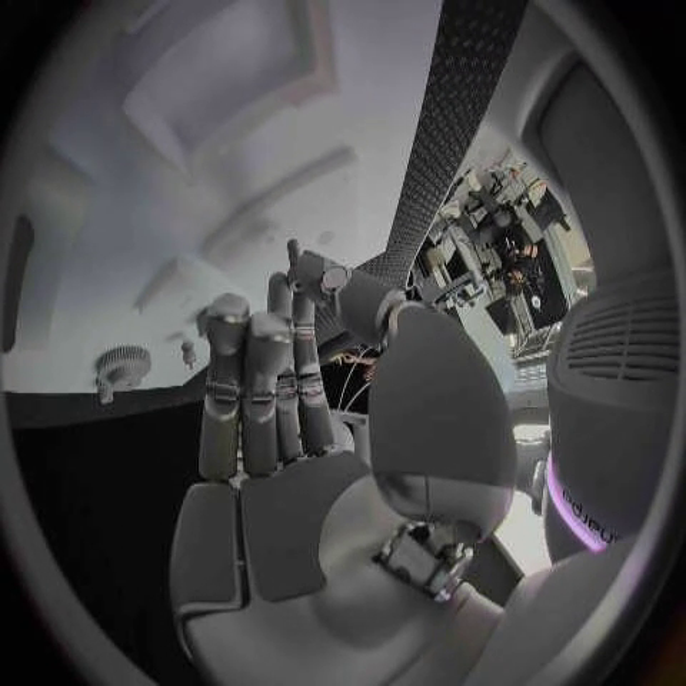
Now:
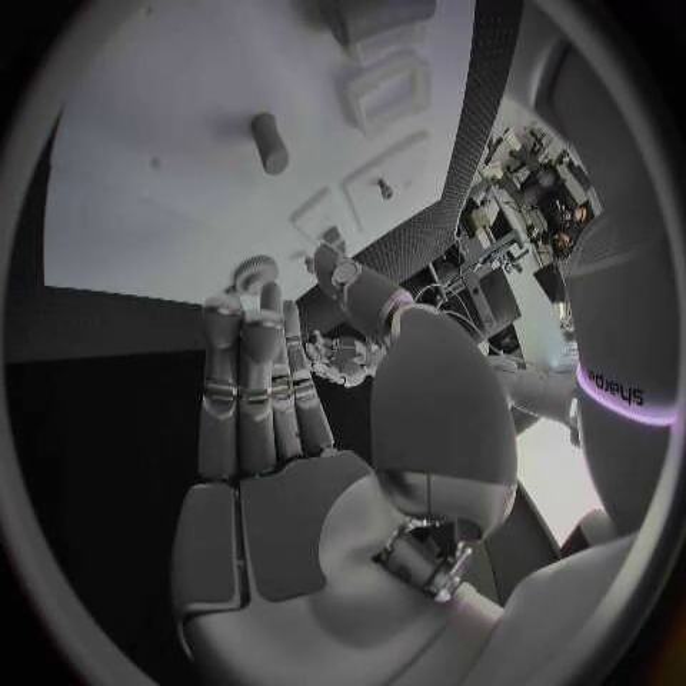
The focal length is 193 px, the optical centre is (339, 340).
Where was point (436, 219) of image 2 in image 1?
[381, 271]
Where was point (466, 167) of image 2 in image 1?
[426, 206]
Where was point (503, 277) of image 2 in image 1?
[456, 315]
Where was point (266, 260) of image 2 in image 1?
[130, 351]
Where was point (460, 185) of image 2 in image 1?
[414, 232]
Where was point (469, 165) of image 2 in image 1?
[430, 202]
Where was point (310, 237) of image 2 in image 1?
[184, 319]
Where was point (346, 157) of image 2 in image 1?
[191, 210]
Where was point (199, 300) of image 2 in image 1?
[75, 387]
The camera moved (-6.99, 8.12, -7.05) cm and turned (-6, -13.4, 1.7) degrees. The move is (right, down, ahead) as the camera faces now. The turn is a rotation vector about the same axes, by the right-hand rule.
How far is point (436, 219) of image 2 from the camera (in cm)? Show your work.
Match in image 1: (381, 271)
Lens distortion: too large to triangulate
Depth ≈ 36.9 cm
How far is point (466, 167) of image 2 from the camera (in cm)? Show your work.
Match in image 1: (426, 206)
Lens distortion: too large to triangulate
Depth ≈ 23.8 cm
